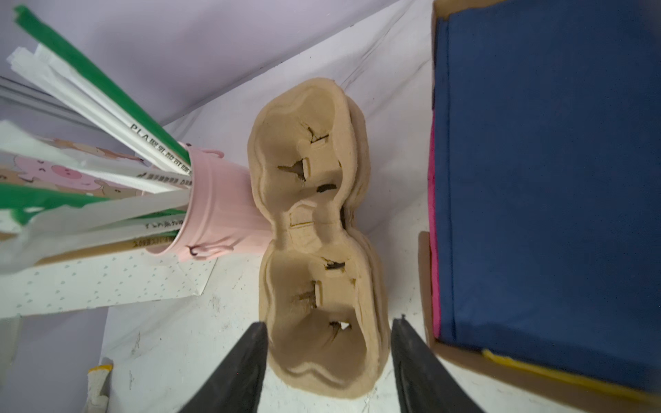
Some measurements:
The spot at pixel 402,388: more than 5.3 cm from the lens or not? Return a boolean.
True
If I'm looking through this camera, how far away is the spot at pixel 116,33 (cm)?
32.9 cm.
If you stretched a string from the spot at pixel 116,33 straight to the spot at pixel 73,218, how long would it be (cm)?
37.9 cm.
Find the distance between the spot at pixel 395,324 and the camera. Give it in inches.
3.5 in.
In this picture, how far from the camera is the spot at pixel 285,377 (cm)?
16.9 cm.
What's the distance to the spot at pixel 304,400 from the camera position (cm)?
22.1 cm.
